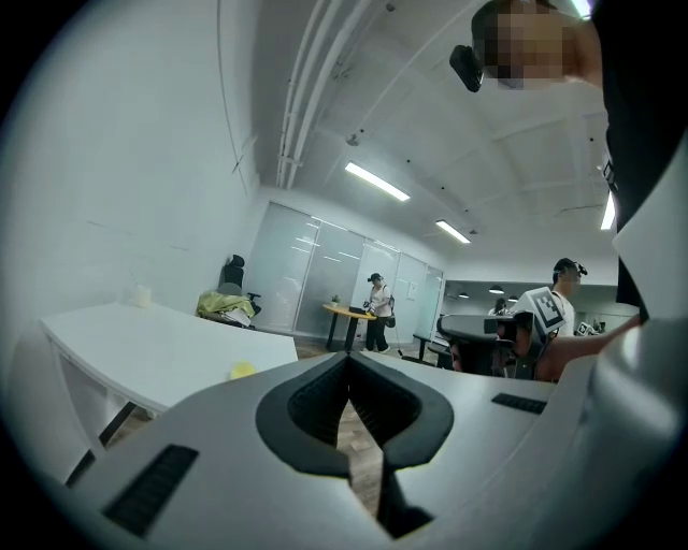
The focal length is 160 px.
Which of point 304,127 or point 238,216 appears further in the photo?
point 238,216

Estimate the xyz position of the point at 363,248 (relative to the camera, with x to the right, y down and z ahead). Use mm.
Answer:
(382, -533, 3304)

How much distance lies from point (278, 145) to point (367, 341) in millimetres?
3660

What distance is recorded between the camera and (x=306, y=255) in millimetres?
2834

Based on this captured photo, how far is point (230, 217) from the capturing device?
5.554 feet

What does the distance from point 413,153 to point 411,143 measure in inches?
8.06

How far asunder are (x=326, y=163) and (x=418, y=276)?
3.401m

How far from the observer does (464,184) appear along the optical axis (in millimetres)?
2501

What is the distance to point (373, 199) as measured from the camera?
133.75 inches

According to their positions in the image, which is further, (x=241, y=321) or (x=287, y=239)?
(x=287, y=239)

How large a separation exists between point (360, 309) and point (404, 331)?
72.41 inches

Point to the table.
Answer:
(161, 349)

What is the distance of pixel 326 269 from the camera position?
9.764 ft

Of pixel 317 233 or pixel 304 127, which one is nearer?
pixel 304 127

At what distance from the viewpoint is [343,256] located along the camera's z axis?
311.4 centimetres

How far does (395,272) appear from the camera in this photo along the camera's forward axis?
11.912 ft

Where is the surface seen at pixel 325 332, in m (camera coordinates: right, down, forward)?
(-0.379, 1.096, 2.943)

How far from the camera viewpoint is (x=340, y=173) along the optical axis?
9.640 ft
